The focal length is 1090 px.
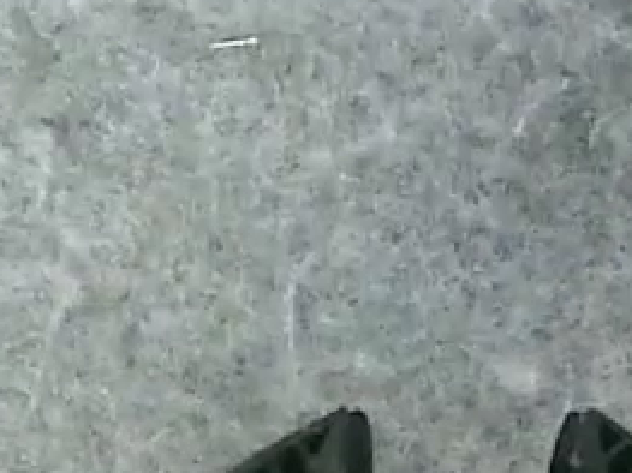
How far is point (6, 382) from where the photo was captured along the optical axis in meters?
0.193

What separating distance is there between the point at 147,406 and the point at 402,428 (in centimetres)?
4.5

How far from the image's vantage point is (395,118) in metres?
0.187

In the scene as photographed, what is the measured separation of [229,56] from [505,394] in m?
0.077

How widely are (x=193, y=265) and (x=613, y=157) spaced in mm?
76

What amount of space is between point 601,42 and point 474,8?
2.3 cm

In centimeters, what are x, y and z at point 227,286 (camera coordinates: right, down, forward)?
(-1.5, 0.9, 19.1)

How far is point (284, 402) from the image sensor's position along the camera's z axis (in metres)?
0.194

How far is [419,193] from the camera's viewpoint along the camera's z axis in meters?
0.189

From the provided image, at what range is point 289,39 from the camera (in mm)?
185

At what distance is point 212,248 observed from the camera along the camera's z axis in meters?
0.190

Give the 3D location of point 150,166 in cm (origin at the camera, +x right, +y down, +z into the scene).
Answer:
(-2.8, -1.2, 18.8)

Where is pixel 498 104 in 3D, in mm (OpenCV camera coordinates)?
(32, -23, 187)

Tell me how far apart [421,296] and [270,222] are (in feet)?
0.097

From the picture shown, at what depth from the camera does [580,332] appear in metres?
0.193

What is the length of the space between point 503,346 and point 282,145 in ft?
0.175

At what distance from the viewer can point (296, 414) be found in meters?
0.194

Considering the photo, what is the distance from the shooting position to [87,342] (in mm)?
192
